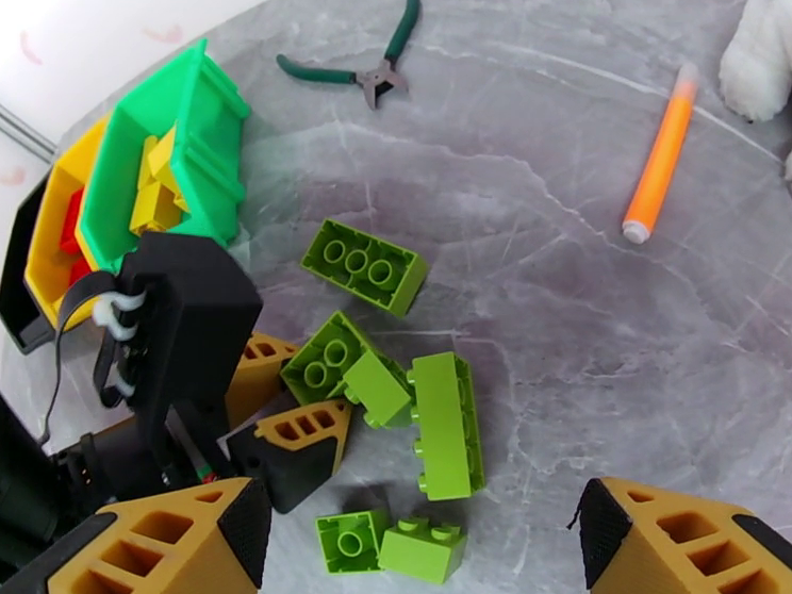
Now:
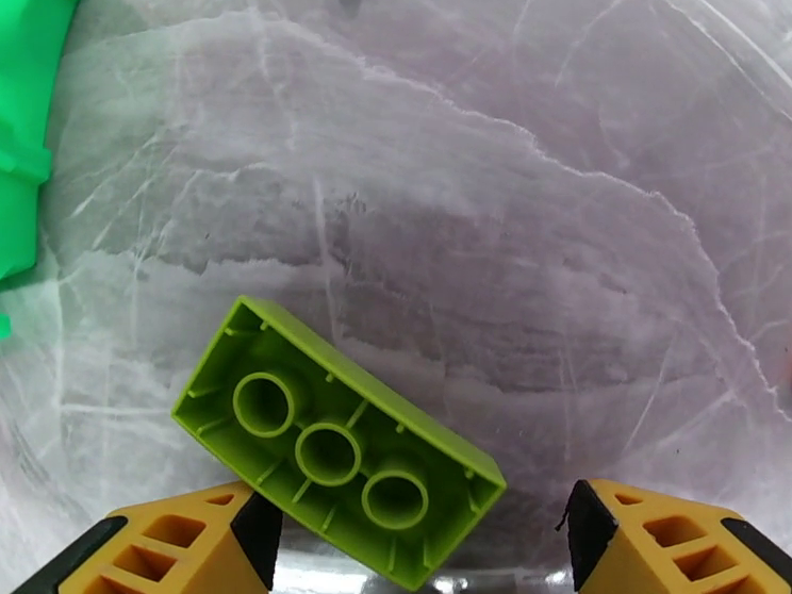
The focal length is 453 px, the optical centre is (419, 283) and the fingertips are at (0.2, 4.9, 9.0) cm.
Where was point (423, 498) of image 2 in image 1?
[389, 269]
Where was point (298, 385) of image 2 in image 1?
[347, 242]
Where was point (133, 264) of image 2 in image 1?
[291, 225]
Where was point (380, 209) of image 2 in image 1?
[390, 187]
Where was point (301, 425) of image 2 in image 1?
[347, 254]
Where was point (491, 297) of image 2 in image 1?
[431, 209]
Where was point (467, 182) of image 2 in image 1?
[422, 170]
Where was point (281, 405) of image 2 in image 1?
[340, 249]
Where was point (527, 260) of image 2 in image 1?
[445, 193]
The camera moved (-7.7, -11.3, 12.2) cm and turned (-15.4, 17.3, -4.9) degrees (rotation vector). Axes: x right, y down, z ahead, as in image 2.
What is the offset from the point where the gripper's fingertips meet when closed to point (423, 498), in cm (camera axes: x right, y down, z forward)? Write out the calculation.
Same point in image 1: (389, 269)
Lens distortion: small
Without the rotation = (389, 269) rotated by (15.4, -17.3, 4.9) degrees = (246, 127)
Disparity in y = 127 - 498 = -371 px
Pixels from centre = 127 - 283 = -156 px
Depth = (focal length · move down - pixels from centre · move ahead) / disparity = (453 · (-11.3) - (-156) · 12.2) / (-371) = (-5118.9 - (-1903.2)) / (-371) = -3215.7 / (-371) = 8.7 cm
Right of the camera ≈ 0.1 cm
Down from the camera ≈ 4.5 cm
Offset = (right, down, depth) - fingertips = (0.1, 4.5, 8.7) - (0.2, 4.9, 9.0) = (-0.1, -0.4, -0.3) cm
Between the fingers? yes
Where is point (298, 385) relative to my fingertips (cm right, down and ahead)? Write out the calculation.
Same point in image 1: (347, 242)
Lens distortion: small
Without the rotation = (347, 242) rotated by (15.4, -17.3, 4.9) degrees = (194, 87)
Disparity in y = 87 - 385 = -298 px
Pixels from centre = 87 - 283 = -196 px
Depth = (focal length · move down - pixels from centre · move ahead) / disparity = (453 · (-11.3) - (-196) · 12.2) / (-298) = (-5118.9 - (-2391.2)) / (-298) = -2727.7 / (-298) = 9.2 cm
Right of the camera ≈ -2.6 cm
Down from the camera ≈ 2.2 cm
Offset = (right, down, depth) - fingertips = (-2.6, 2.2, 9.2) - (0.2, 4.9, 9.0) = (-2.8, -2.7, 0.2) cm
Between the fingers? no
